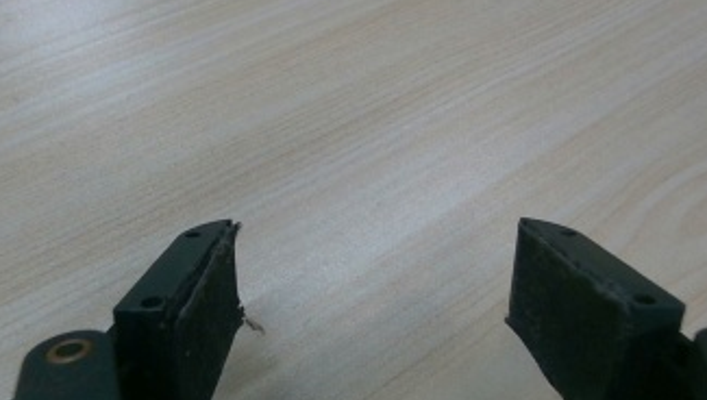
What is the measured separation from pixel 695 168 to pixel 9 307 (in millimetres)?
203

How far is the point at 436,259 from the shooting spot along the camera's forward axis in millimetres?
130

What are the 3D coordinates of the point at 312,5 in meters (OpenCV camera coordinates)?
(-0.015, -0.072, 0.176)

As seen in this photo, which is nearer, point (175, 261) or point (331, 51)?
point (175, 261)

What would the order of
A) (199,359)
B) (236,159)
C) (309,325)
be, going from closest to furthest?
1. (199,359)
2. (309,325)
3. (236,159)

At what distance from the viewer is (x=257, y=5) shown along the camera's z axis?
173 mm

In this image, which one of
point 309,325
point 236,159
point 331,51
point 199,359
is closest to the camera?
point 199,359

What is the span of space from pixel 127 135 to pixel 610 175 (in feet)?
0.490

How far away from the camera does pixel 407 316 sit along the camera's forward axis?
12.1cm

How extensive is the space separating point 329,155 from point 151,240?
0.056 metres

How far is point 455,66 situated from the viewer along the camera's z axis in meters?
0.168

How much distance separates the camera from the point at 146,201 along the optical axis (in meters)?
0.129

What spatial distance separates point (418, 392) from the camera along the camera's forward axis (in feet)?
0.366

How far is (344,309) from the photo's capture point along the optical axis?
0.393 feet

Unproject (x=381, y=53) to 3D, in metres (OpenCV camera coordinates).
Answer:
(0.010, -0.051, 0.167)

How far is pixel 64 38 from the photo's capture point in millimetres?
156

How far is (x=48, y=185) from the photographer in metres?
0.128

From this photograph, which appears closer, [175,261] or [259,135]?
[175,261]

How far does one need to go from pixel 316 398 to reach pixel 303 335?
1.5cm

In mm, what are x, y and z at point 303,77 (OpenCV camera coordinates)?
(-17, -41, 158)

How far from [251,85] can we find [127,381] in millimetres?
109

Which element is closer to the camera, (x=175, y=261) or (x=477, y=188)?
(x=175, y=261)

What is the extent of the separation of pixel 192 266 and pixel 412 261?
6.8cm
